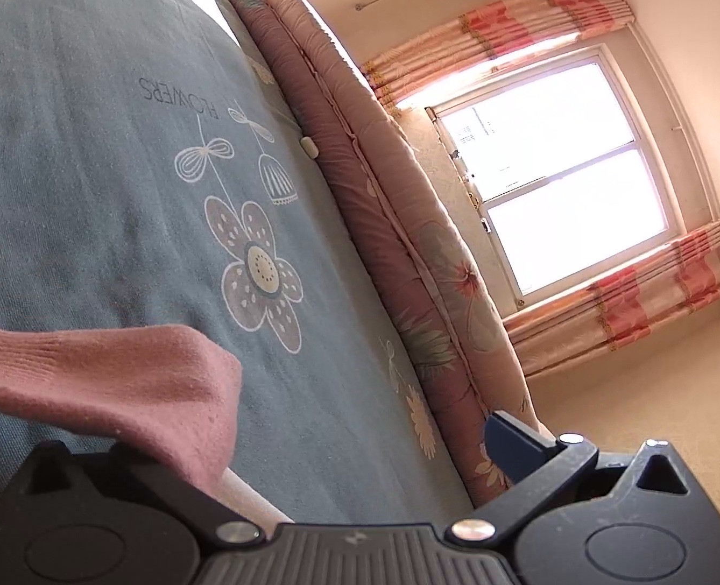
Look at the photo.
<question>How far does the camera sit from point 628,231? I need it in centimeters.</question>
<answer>226.9 centimeters, roughly.</answer>
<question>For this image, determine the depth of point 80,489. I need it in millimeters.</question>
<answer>About 62 millimeters.</answer>
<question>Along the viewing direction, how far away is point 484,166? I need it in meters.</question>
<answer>About 2.412 meters.</answer>
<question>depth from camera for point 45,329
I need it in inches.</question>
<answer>I'd estimate 6.1 inches.</answer>
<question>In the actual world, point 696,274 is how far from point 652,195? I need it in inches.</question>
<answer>About 24.6 inches.</answer>
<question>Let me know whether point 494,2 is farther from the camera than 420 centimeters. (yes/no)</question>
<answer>No.</answer>
